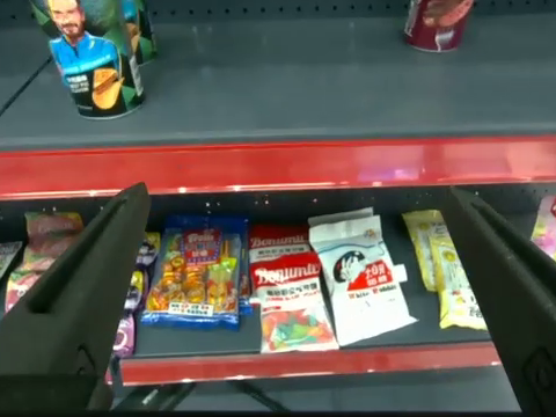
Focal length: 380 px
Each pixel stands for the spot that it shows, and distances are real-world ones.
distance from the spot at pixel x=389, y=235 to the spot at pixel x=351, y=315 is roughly 21.7 centimeters
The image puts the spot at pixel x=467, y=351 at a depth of 64.0 centimeters.
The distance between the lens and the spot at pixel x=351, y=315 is 63.8 centimeters.
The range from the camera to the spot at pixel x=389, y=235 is 78.1 centimeters.
